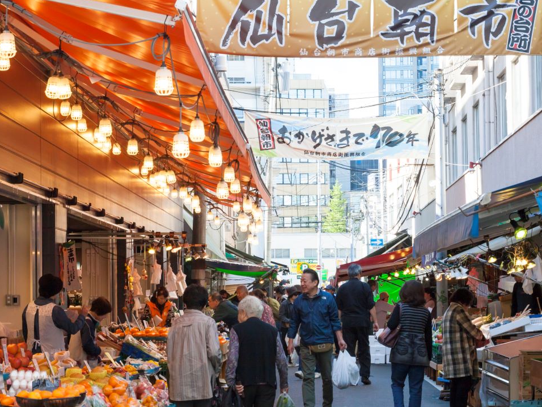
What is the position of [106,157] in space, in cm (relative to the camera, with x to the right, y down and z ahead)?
(-326, -91, 1508)

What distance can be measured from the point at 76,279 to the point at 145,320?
4.97m

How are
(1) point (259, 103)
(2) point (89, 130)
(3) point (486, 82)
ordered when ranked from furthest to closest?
(1) point (259, 103), (3) point (486, 82), (2) point (89, 130)

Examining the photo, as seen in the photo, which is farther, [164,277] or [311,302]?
[164,277]

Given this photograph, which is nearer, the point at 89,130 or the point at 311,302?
the point at 311,302

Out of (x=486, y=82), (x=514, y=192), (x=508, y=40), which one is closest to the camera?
(x=514, y=192)

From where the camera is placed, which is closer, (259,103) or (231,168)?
(231,168)

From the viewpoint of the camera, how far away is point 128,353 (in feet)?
33.8

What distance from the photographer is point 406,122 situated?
18865 mm

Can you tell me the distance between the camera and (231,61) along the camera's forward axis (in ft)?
176

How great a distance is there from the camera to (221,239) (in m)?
35.7

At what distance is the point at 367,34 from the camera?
29.7 ft

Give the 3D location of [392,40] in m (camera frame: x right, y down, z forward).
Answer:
(1.46, -1.96, 9.07)

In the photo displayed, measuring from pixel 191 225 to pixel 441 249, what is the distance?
66.7 ft

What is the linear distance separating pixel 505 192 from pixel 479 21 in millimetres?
3311

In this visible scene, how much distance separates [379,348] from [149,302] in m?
5.97

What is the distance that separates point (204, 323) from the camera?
777cm

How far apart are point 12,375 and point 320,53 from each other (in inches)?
195

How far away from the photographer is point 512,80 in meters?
17.4

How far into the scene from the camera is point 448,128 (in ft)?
89.9

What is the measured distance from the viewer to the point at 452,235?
27.4 ft

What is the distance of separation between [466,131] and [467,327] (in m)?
15.3

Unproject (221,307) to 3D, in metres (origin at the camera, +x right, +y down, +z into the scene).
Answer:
(-0.87, 1.85, 13.42)
